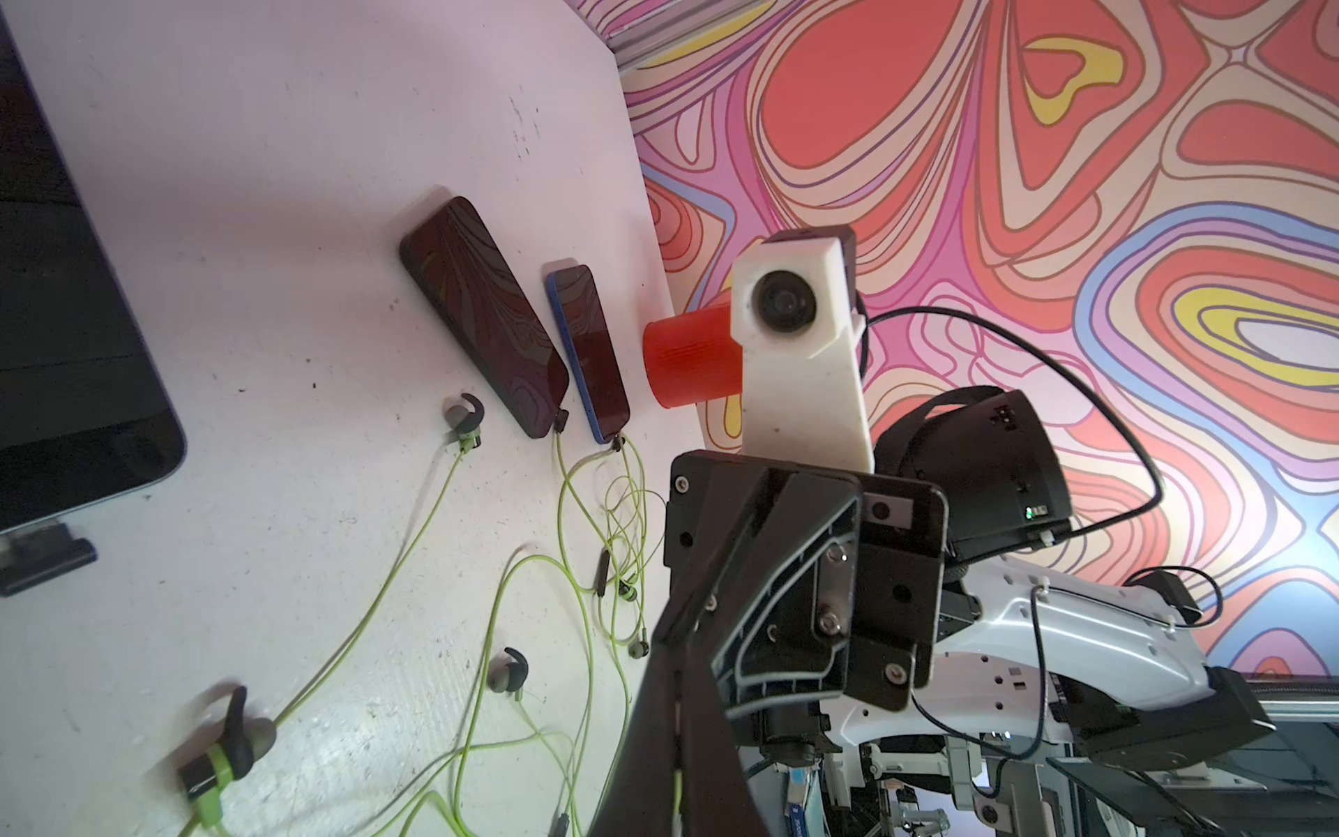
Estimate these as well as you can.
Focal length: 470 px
What's the z-distance of the phone @ (x=453, y=259) from the camera, in centimeters? Digits only. 28.1
How long is the phone @ (x=453, y=259) in actual size, in centimeters? Digits only. 14.3
